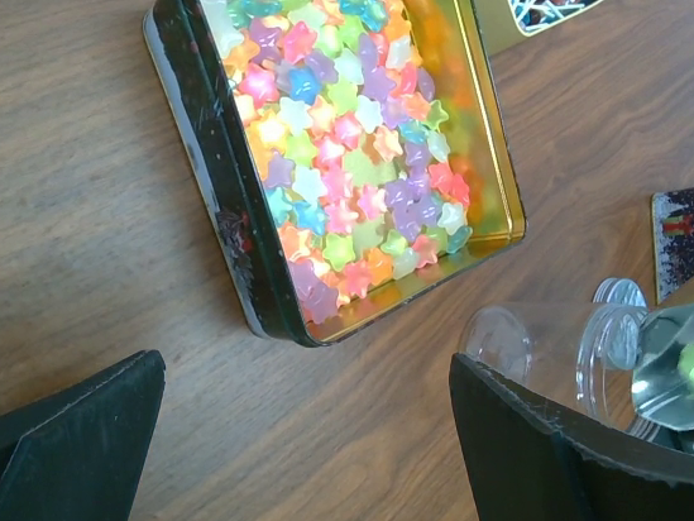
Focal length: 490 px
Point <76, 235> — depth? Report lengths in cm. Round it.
20 cm

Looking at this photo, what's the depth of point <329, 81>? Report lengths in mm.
273 mm

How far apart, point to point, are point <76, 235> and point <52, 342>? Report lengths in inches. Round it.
2 in

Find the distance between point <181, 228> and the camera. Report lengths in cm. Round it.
23 cm

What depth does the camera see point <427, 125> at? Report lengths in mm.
315 mm

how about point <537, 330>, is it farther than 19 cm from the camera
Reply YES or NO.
YES

